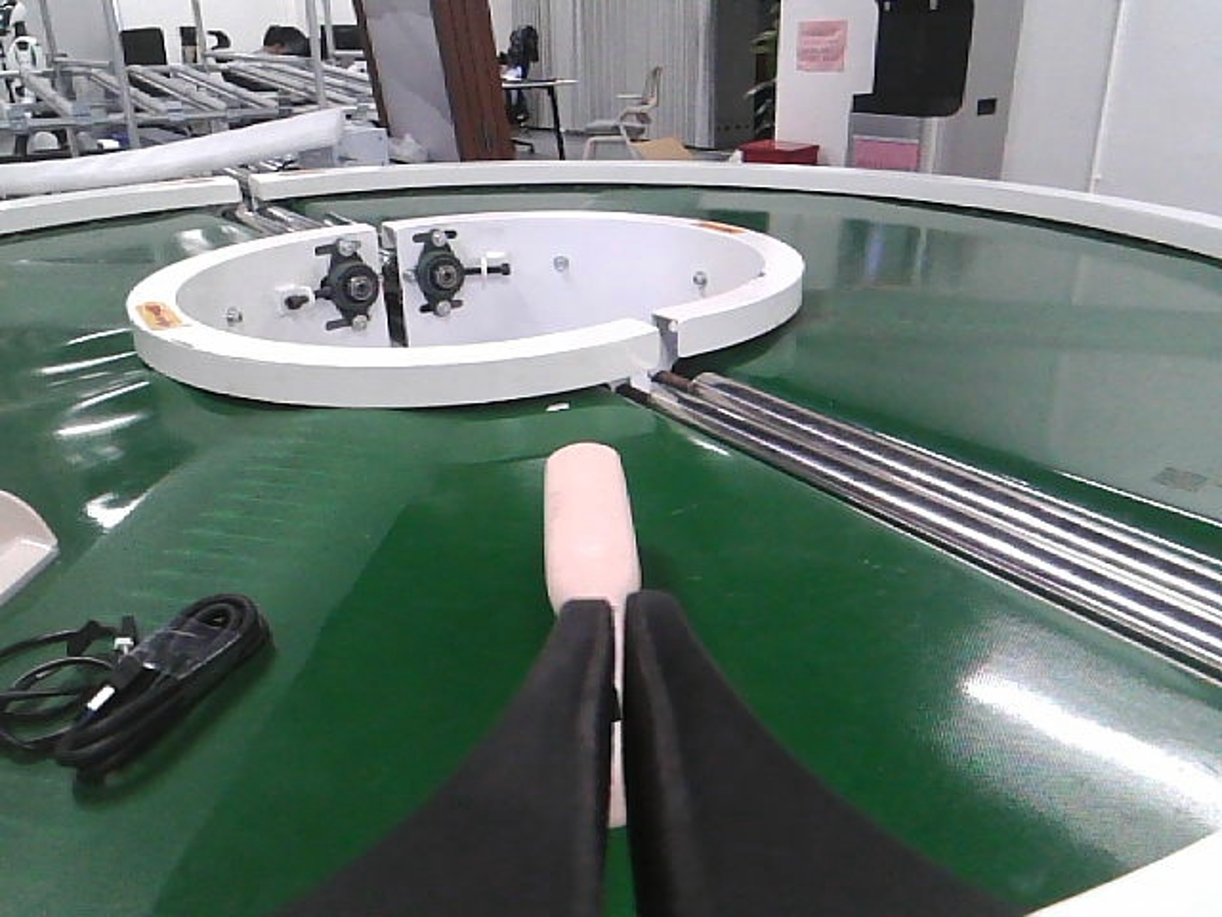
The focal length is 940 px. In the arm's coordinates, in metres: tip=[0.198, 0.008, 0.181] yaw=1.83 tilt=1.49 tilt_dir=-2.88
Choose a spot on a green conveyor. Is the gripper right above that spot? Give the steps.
Green conveyor: at (1033, 749)
Spot straight below the gripper: below the image
Offset right in the image ≈ 0.157 m
Offset up in the image ≈ 0.170 m
Image right, in the arm's axes = (cos(yaw), sin(yaw)) = (cos(1.83), sin(1.83)) = (-0.256, 0.967)
Image up, in the arm's axes = (-sin(yaw), cos(yaw)) = (-0.967, -0.256)
Move = offset right × image right + offset up × image up = 0.157 × (-0.256, 0.967) + 0.170 × (-0.967, -0.256) = (-0.205, 0.108) m
Target = tip + move = (0.198, 0.008) + (-0.205, 0.108) = (-0.007, 0.116) m
Length of the move = √((-0.205)² + 0.108²) = 0.232 m
Lined up (within 0.02 m)? 0.232 ≥ 0.02, so no
